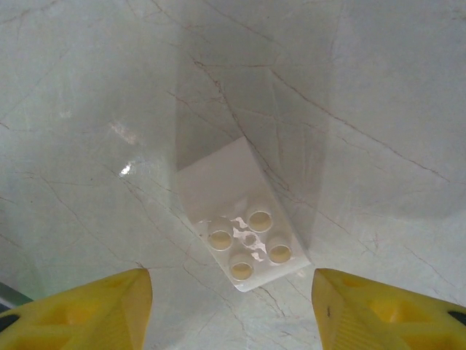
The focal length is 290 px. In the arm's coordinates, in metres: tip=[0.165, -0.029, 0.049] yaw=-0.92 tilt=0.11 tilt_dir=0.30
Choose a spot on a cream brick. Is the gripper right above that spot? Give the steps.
Cream brick: at (240, 219)
Where the gripper would land: (229, 253)
Error right in the image ~ 0.005 m
Error up in the image ~ 0.014 m
Image right, in the arm's axes = (cos(yaw), sin(yaw)) = (cos(-0.92), sin(-0.92)) = (0.606, -0.796)
Image up, in the arm's axes = (-sin(yaw), cos(yaw)) = (0.796, 0.606)
Move = error right * image right + error up * image up = 0.005 * (0.606, -0.796) + 0.014 * (0.796, 0.606) = (0.014, 0.005) m
New position = tip + move = (0.165, -0.029) + (0.014, 0.005) = (0.179, -0.024) m
Distance to move = sqrt(0.014**2 + 0.005**2) = 0.015 m
Lined up (within 0.02 m)? 0.015 < 0.02, so yes
